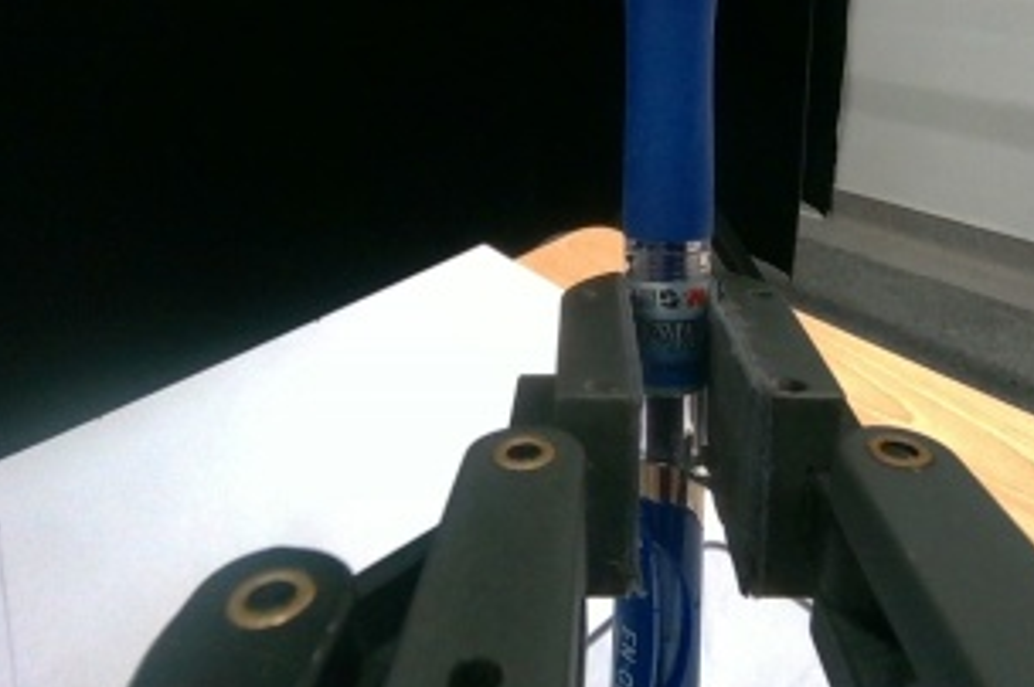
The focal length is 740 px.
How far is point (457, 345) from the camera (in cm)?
41.7
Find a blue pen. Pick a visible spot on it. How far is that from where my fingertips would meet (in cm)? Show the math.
Where the fingertips would meet: at (659, 337), depth ~ 11.2 cm
Blue pen: at (668, 508), depth ~ 9.6 cm
Forward = object depth - fingertip depth = 9.6 - 11.2 = -1.6 cm
Right of the fingertips ~ 0.0 cm
Down from the fingertips ~ 2.1 cm
Distance = sqrt(forward**2 + right**2 + down**2) = sqrt((-1.6)**2 + 0.0**2 + 2.1**2) = 2.6 cm
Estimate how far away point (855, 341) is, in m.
0.41
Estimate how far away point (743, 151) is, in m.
1.28
